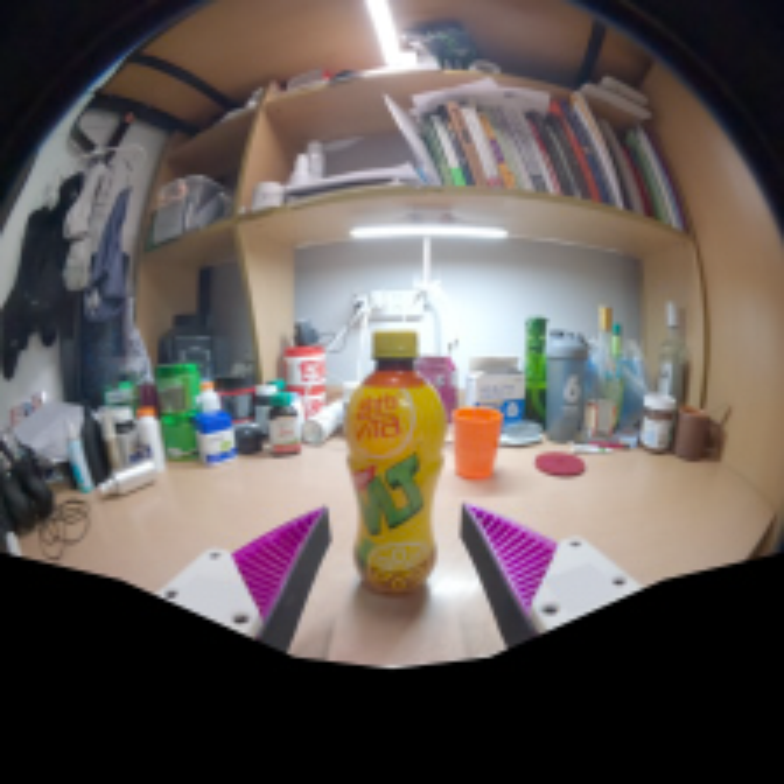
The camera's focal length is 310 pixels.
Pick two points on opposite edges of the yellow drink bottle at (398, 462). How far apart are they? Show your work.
Real span ≈ 6.1 cm
Endpoints: (348, 462), (442, 462)
Apparent span = 442 - 348 = 94 px
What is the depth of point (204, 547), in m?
0.246
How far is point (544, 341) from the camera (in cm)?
61.2
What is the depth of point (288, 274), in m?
0.735
